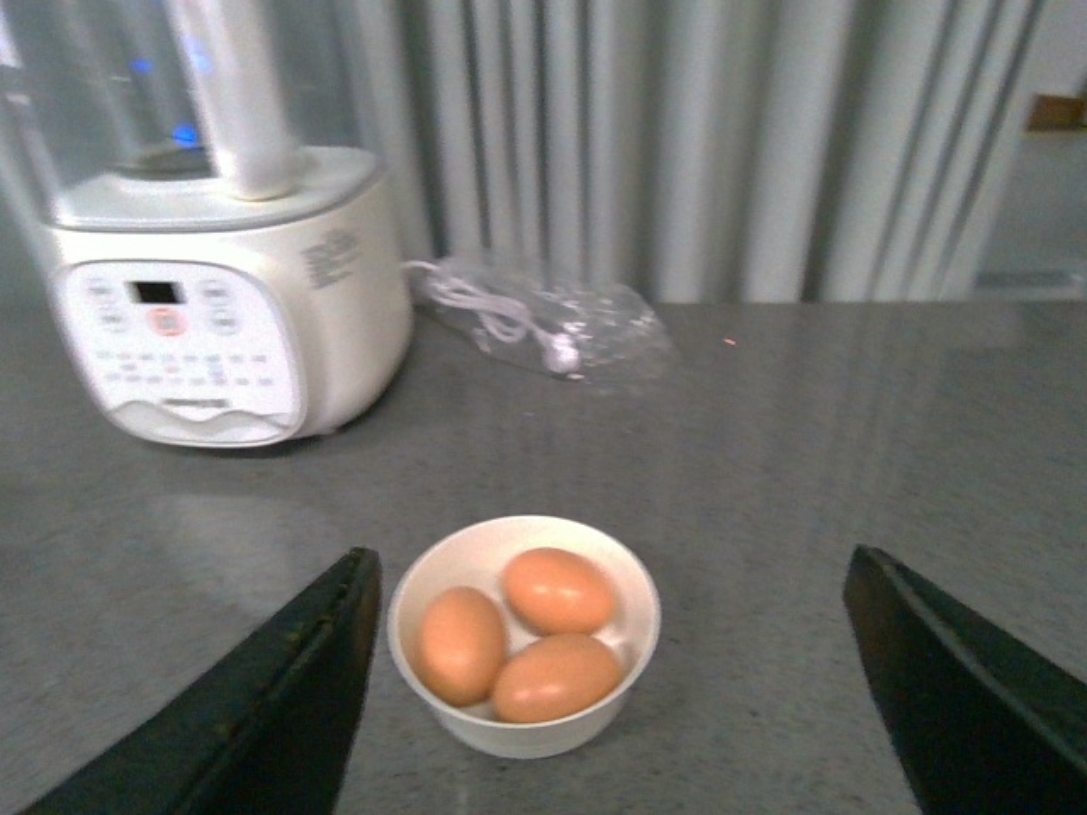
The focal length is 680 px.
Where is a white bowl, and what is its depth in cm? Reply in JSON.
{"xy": [473, 556], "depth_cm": 34.5}
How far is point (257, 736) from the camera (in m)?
0.068
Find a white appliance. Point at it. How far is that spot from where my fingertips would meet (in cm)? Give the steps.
Where the fingertips would meet: pixel (598, 567), depth ≈ 10.0 cm
White appliance: pixel (231, 306), depth ≈ 39.9 cm
Ahead = object depth − fingertip depth = 39.9 − 10.0 = 29.9 cm
Right of the fingertips ≈ -19.4 cm
Down from the fingertips ≈ -8.7 cm
Total distance = √(ahead² + right² + down²) = √(29.9² + (-19.4)² + (-8.7)²) = 36.7 cm
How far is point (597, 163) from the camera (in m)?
0.612
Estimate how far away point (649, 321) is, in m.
0.567
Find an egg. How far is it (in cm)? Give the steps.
Position in the image: (462, 629)
Opposite edges: (416, 637), (505, 655)
Size in the image = √((505 − 416)² + (655 − 637)²) = 91 px
Real size ≈ 4.0 cm
Depth = focal length × real size / size in the image = 680 × 4.0 / 91 = 29.9 cm
